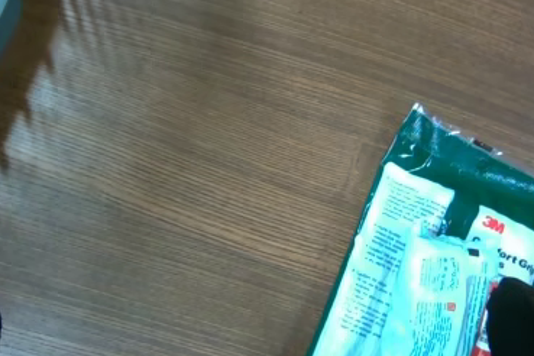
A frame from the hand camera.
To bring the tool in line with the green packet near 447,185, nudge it right.
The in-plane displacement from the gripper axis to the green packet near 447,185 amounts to 14.1 centimeters to the right and 9.9 centimeters down.
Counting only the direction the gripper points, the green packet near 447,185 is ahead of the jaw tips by 20.8 centimeters.
